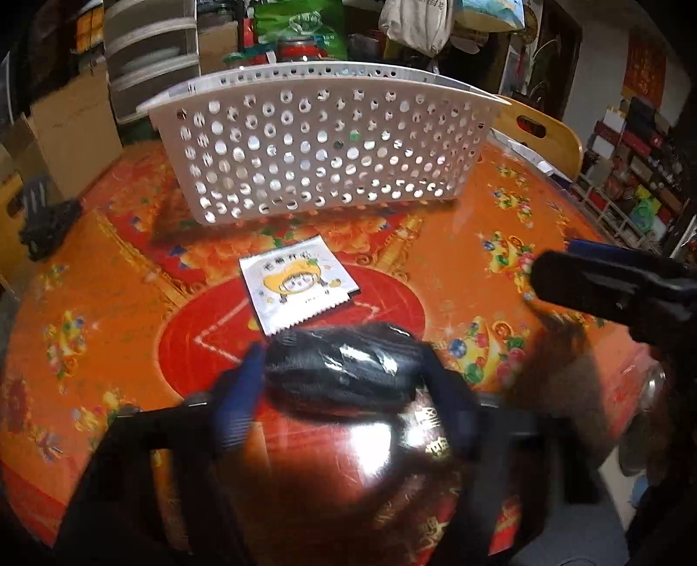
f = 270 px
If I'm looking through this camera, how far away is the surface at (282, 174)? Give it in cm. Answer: Approximately 18.3 centimeters.
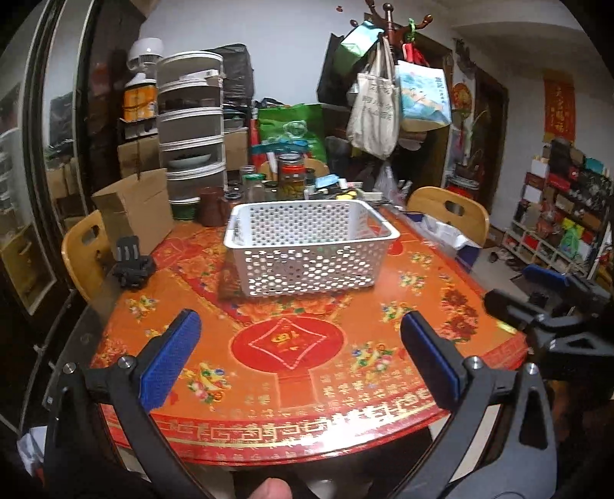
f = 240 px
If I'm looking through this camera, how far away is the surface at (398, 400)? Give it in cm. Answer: Approximately 25.0 centimeters.
